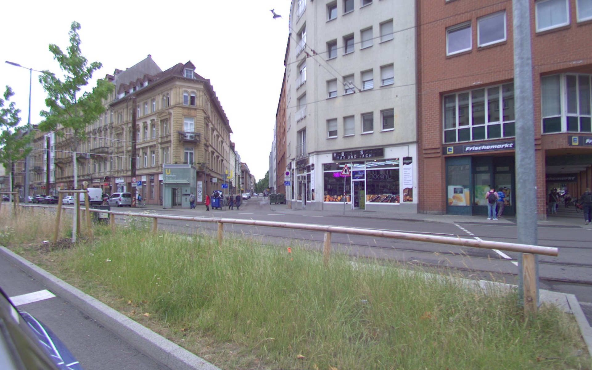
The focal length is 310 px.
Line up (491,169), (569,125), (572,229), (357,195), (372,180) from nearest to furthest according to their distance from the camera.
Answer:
1. (572,229)
2. (569,125)
3. (491,169)
4. (357,195)
5. (372,180)

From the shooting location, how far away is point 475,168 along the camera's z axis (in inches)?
736

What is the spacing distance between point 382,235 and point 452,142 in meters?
11.0

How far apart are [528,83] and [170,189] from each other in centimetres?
3247

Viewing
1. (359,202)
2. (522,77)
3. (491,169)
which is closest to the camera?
(522,77)

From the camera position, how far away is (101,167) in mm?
52481

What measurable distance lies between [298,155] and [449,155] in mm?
12805

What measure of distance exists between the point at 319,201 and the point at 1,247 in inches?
732

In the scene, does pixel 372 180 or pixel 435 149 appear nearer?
pixel 435 149

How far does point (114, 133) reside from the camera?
49273 mm

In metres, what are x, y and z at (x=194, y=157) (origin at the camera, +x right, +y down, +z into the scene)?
(-12.10, -3.25, 38.54)

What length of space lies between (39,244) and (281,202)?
109 feet

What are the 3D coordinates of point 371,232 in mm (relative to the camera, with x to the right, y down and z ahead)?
(3022, 1795, 11577)

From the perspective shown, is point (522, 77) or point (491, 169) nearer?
point (522, 77)

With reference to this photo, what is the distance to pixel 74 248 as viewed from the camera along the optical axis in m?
6.52

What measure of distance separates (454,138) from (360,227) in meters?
9.45

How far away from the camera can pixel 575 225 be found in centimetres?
1394

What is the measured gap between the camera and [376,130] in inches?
827

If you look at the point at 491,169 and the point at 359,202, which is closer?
the point at 491,169

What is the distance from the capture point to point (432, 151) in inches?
738

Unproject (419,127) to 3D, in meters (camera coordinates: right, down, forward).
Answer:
(8.15, -3.50, 19.55)

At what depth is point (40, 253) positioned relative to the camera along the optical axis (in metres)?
7.41

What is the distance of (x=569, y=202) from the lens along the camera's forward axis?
29.9 m
